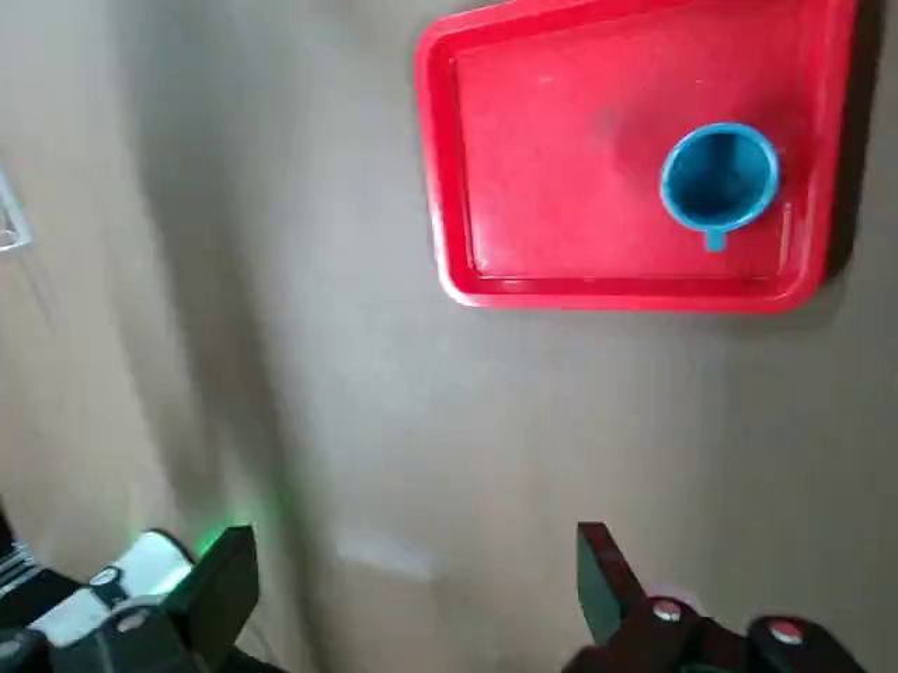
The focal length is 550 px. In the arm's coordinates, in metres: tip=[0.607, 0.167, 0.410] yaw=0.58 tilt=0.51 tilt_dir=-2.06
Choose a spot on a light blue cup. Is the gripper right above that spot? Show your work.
Light blue cup: at (721, 171)
Going straight down, the gripper lands at: (636, 259)
Gap right in the picture ≈ 0.061 m
Gap up in the picture ≈ 0.078 m
Picture right, in the arm's axes = (cos(yaw), sin(yaw)) = (cos(0.58), sin(0.58)) = (0.836, 0.548)
Picture up, in the arm's axes = (-sin(yaw), cos(yaw)) = (-0.548, 0.836)
Move = gap right × picture right + gap up × picture up = 0.061 × (0.836, 0.548) + 0.078 × (-0.548, 0.836) = (0.008, 0.099) m
Goal = tip + move = (0.607, 0.167) + (0.008, 0.099) = (0.615, 0.266) m
Length of the move = √(0.008² + 0.099²) = 0.099 m
Lined up (within 0.02 m)? 0.099 ≥ 0.02, so no
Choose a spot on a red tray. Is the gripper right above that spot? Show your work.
Red tray: at (556, 104)
Going straight down, the gripper lands at: (636, 259)
Gap right in the picture ≈ -0.080 m
Gap up in the picture ≈ 0.133 m
Picture right, in the arm's axes = (cos(yaw), sin(yaw)) = (cos(0.58), sin(0.58)) = (0.836, 0.548)
Picture up, in the arm's axes = (-sin(yaw), cos(yaw)) = (-0.548, 0.836)
Move = gap right × picture right + gap up × picture up = -0.080 × (0.836, 0.548) + 0.133 × (-0.548, 0.836) = (-0.140, 0.067) m
Goal = tip + move = (0.607, 0.167) + (-0.140, 0.067) = (0.467, 0.234) m
Length of the move = √((-0.140)² + 0.067²) = 0.155 m
Lined up (within 0.02 m)? 0.155 ≥ 0.02, so no
